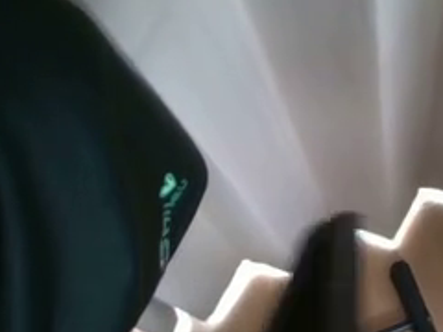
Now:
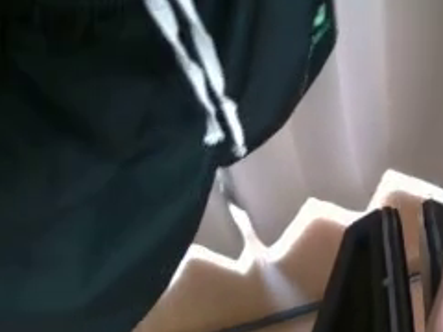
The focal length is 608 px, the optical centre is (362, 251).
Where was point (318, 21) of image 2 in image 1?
[167, 190]
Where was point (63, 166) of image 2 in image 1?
out of view
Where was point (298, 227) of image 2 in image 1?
[234, 292]
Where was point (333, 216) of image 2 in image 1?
[271, 274]
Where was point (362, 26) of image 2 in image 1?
[257, 125]
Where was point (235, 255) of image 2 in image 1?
out of view
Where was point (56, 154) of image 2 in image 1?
out of view
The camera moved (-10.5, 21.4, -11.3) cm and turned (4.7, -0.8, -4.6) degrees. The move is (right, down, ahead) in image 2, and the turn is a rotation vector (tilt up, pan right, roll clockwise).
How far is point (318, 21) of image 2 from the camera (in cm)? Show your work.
Match in image 1: (167, 190)
Lens distortion: small
With the camera's turn undone = (167, 190) rotated by (-4.7, 0.8, 4.6) degrees = (181, 225)
Disparity in y = 225 − 21 = 204 px
Pixels from centre = 225 − 251 = -26 px
Depth = (focal length × move down − pixels from centre × move ahead) / disparity = (608 × 21.4 − (-26) × (-11.3)) / 204 = (13011.2 − 293.8) / 204 = 12717.4 / 204 = 62.3 cm
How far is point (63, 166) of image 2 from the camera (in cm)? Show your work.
Match in image 1: out of view, so can't triangulate
Estimated depth ≈ 34.3 cm
